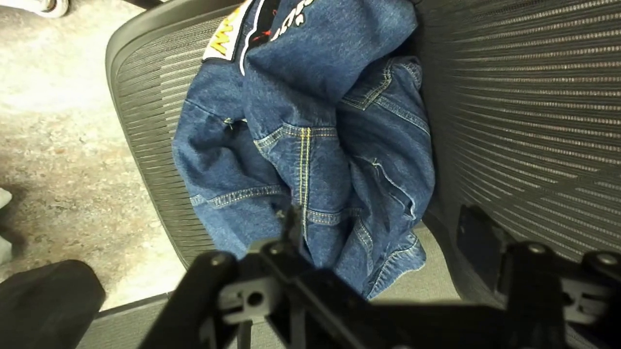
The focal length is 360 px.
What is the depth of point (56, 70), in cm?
97.3
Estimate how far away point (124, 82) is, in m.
0.55
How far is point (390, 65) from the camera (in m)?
0.46
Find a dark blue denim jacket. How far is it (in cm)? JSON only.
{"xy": [301, 92], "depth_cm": 39.6}
